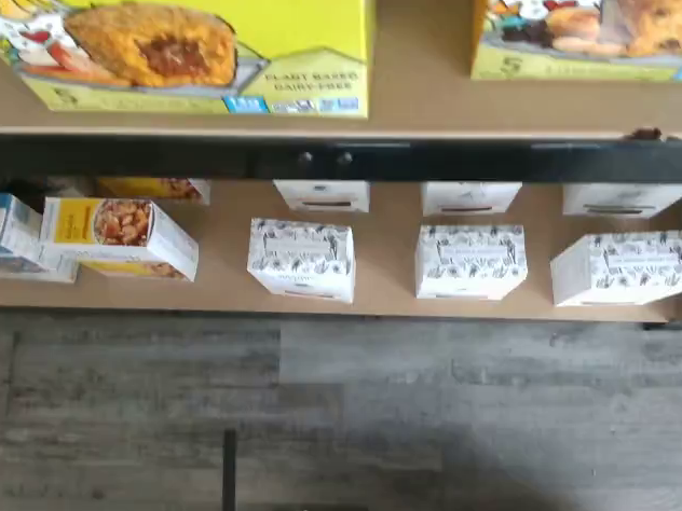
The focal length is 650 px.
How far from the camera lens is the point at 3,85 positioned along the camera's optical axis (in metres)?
0.33

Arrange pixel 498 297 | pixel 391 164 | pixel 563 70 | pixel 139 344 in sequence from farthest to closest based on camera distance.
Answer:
pixel 139 344, pixel 498 297, pixel 391 164, pixel 563 70

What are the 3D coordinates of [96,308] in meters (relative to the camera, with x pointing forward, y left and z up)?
(1.055, 0.392, -0.086)

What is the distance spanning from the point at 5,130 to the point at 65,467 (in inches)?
32.37

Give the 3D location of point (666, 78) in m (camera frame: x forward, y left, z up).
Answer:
(0.298, -0.149, 0.081)

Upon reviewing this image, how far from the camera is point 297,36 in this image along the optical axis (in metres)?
0.25

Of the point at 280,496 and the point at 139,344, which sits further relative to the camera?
the point at 139,344

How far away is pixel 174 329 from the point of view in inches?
41.01

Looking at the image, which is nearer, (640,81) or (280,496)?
(640,81)

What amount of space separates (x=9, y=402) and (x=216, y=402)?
330 mm

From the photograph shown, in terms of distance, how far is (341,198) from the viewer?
93.3cm

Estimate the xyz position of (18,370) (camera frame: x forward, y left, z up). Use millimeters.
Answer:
(1046, 512, -183)

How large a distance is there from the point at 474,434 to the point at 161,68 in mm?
821

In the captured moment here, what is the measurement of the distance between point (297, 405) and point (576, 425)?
16.50 inches

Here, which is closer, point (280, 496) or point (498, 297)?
point (498, 297)

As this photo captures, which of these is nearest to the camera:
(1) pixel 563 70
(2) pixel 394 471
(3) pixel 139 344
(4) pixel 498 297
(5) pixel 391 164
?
(1) pixel 563 70

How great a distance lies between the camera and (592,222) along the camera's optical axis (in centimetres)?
95.8

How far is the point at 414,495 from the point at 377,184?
1.534ft

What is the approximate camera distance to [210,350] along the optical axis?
1029mm

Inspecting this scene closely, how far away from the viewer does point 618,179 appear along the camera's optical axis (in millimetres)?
353

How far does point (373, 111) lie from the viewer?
1.017 ft

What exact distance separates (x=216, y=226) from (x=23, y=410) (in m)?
0.42

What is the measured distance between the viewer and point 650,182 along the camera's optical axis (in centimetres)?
35.7
